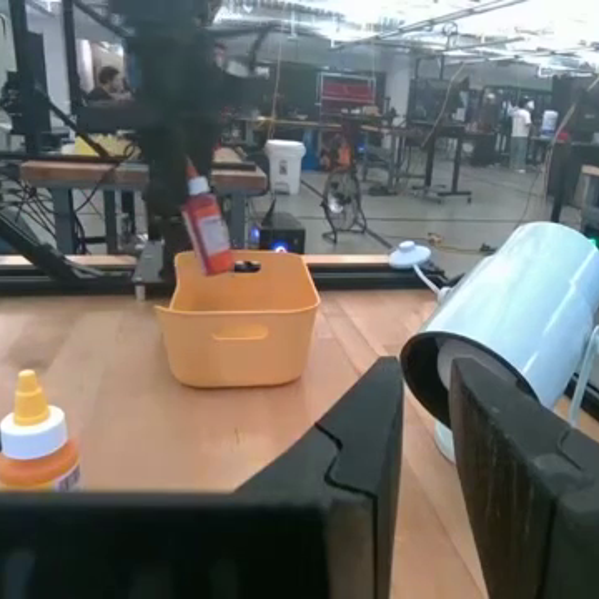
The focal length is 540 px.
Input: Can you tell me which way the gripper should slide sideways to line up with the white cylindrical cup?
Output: right
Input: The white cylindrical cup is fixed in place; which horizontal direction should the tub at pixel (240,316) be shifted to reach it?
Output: right
